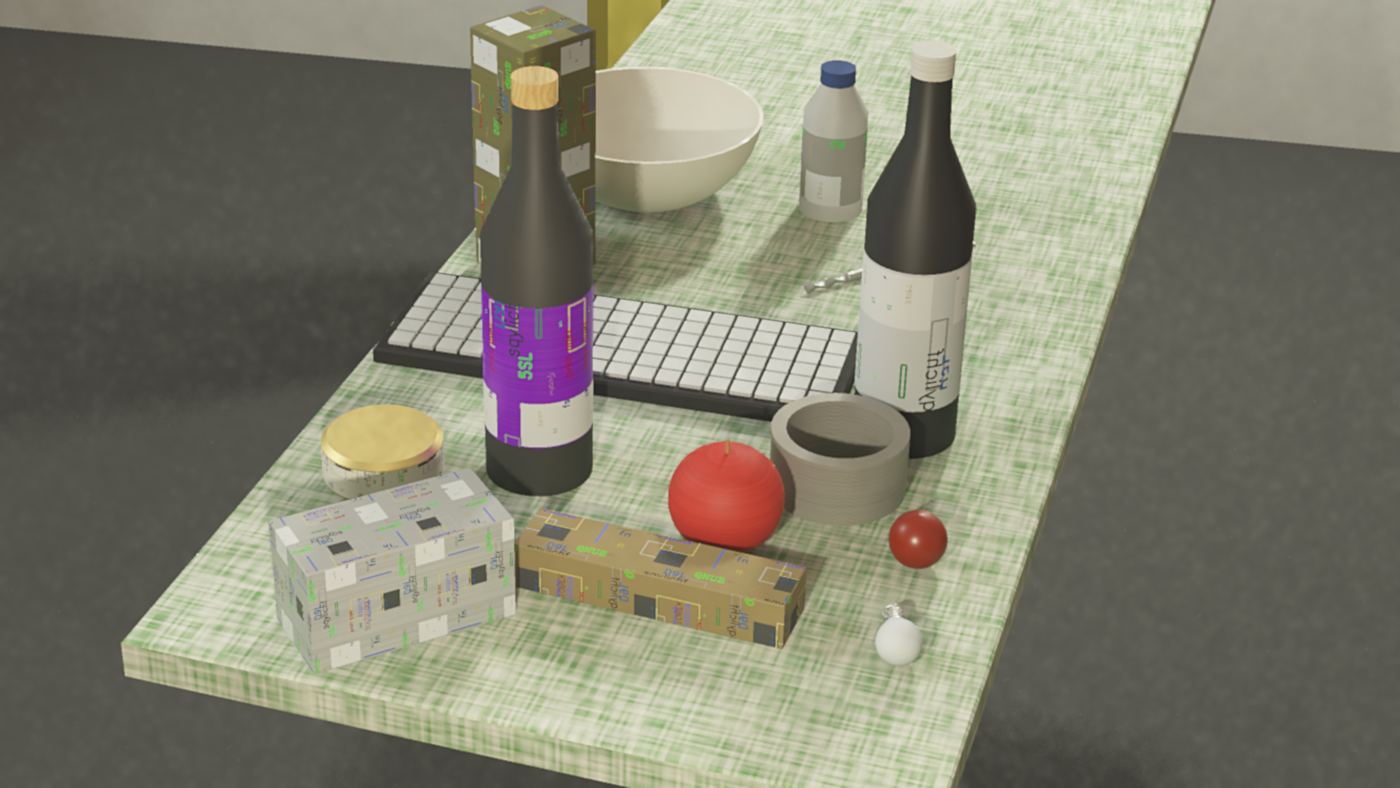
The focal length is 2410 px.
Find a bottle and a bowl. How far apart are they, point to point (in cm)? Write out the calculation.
Bottle: pixel (537, 309), depth ~ 160.0 cm
Bowl: pixel (669, 131), depth ~ 214.1 cm
Difference in the image plane ~ 19.5 cm
Depth difference = 214.1 - 160.0 = 54.1 cm
Total distance = sqrt(difference in the image plane**2 + depth difference**2) = sqrt(19.5**2 + 54.1**2) = 57.5 cm
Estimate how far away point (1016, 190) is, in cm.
210.9
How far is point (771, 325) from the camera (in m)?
1.859
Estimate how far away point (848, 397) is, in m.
1.709
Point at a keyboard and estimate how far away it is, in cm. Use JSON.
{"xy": [643, 351], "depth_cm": 182.0}
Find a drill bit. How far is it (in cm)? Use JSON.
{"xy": [832, 281], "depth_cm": 194.6}
